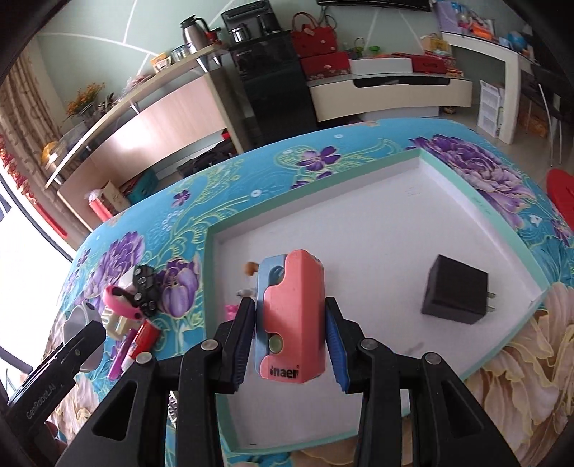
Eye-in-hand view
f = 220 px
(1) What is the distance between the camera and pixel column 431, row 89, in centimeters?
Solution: 92.5 cm, roughly.
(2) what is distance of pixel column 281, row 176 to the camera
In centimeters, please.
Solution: 31.1 cm, roughly.
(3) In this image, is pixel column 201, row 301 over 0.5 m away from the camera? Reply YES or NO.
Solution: NO.
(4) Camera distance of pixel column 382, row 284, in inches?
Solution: Close to 6.8 in.
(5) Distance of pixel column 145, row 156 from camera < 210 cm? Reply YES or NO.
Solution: YES.
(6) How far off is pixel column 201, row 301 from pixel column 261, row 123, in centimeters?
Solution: Straight line: 115.4 cm.
